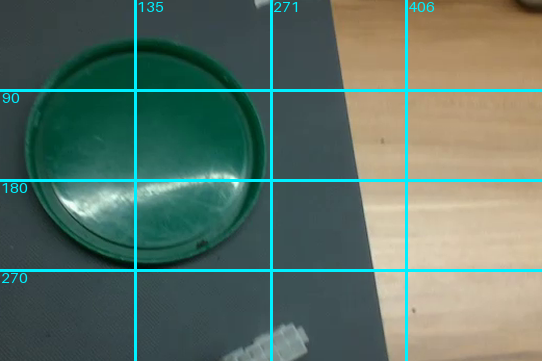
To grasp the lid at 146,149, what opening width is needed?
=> Just about 8.7 centimetres.
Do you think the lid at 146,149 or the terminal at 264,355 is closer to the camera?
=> It's the terminal.
